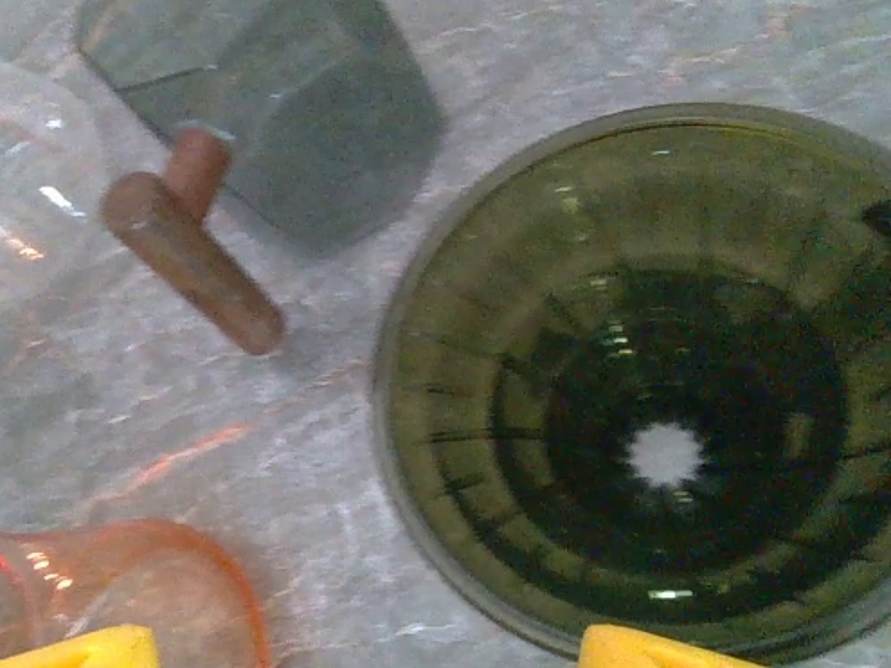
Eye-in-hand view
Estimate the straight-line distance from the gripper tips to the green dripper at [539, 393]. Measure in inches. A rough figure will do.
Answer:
4
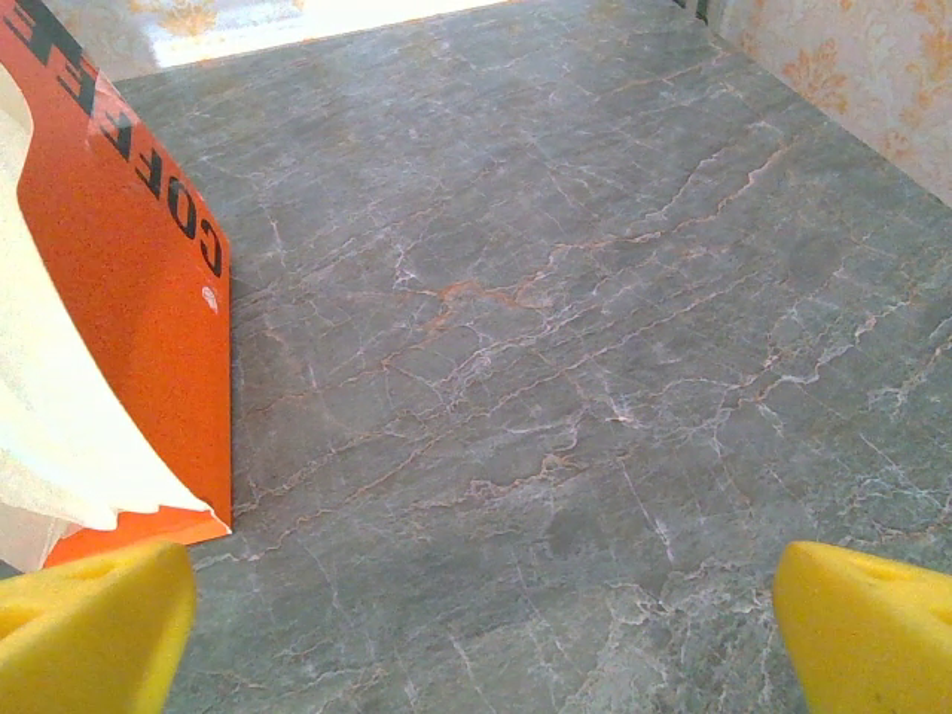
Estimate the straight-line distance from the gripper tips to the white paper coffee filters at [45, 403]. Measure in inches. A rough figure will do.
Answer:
4
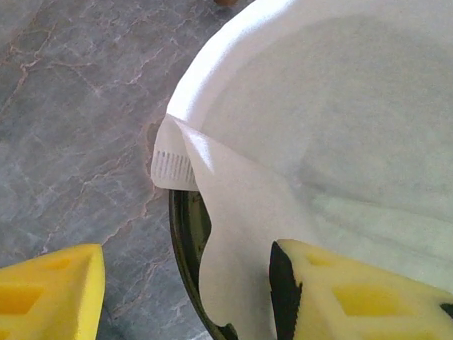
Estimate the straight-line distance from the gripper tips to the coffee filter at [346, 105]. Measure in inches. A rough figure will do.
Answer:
3
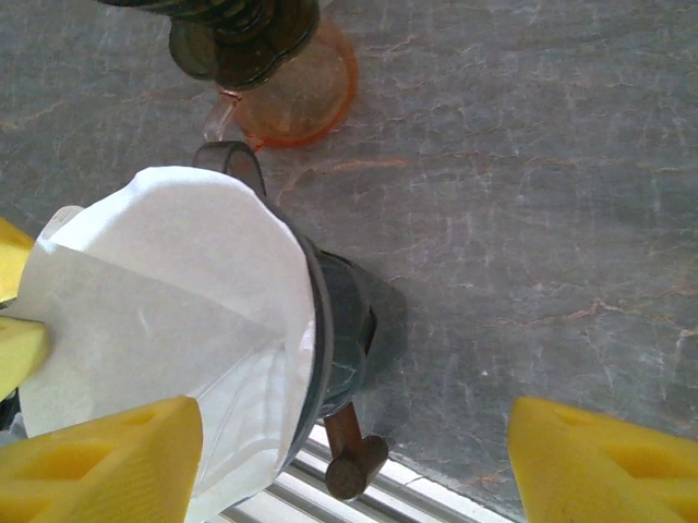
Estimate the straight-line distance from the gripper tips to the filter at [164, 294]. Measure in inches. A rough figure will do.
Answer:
3
